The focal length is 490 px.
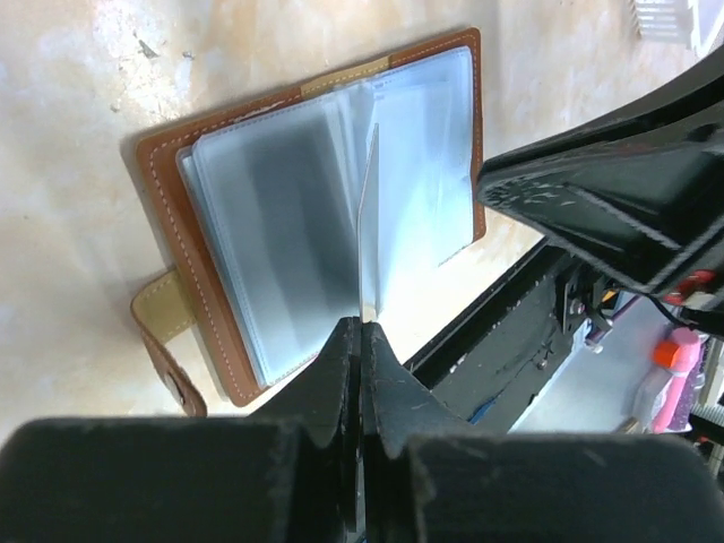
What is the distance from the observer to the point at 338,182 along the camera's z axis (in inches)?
7.16

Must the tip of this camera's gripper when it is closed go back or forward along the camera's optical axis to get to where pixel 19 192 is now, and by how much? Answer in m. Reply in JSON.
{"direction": "back", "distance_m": 0.031}

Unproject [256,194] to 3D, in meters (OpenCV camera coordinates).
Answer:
(-0.034, -0.025, 0.158)

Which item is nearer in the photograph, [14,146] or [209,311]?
[14,146]

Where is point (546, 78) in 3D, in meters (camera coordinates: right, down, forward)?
(0.106, -0.110, 0.278)

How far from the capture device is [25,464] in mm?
32

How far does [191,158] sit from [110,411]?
0.273 feet

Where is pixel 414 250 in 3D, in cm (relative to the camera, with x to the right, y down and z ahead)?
(2.4, -1.0, 22.9)

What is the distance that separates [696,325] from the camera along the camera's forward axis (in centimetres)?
37.9

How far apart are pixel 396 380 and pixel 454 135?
15.3 cm

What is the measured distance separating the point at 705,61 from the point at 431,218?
119 millimetres

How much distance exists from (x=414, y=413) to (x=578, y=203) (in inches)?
5.92

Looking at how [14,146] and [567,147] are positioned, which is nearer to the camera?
[14,146]

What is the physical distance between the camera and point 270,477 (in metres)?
0.03

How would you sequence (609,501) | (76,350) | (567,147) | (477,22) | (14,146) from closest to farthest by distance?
(609,501) < (14,146) < (76,350) < (567,147) < (477,22)

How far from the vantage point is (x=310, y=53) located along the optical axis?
6.48 inches

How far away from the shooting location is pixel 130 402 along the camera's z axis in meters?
0.16

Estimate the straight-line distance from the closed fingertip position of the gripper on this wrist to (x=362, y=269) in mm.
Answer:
60

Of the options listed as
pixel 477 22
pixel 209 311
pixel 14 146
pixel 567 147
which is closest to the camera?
pixel 14 146

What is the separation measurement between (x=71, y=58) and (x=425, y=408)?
0.12 meters

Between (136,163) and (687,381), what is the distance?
884mm

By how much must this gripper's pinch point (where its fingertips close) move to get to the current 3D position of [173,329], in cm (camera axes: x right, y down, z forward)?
(-6.0, 0.0, 0.9)

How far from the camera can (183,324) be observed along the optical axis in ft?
0.52

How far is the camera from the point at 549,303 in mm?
380

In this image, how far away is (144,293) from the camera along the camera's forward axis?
14.7cm

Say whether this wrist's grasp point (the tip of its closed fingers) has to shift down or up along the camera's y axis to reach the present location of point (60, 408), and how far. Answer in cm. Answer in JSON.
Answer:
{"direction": "down", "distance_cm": 2.1}

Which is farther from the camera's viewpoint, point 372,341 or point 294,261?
point 294,261
